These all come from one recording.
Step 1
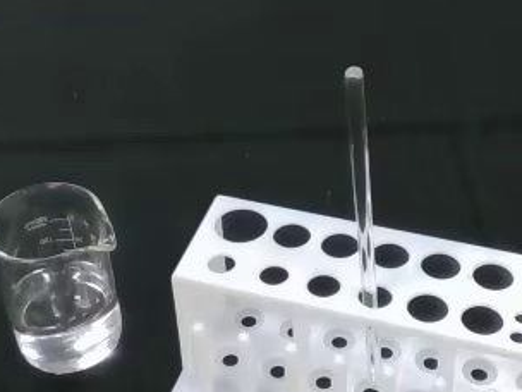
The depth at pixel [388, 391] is 22 inches.
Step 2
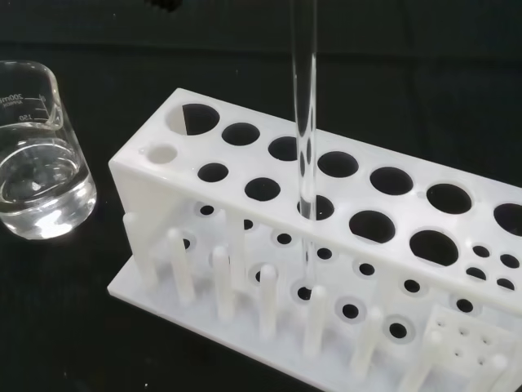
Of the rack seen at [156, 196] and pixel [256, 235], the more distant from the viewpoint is pixel [256, 235].
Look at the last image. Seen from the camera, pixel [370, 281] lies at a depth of 12 inches.
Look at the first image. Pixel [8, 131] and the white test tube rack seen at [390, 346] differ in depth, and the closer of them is the white test tube rack seen at [390, 346].
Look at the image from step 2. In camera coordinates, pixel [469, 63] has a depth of 18 inches.
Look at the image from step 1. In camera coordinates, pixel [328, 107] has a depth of 32 inches.
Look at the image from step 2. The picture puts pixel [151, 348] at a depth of 11 inches.
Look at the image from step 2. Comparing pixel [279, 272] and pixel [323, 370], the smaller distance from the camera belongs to pixel [323, 370].
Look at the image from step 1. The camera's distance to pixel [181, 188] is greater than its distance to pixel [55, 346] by 5 inches.
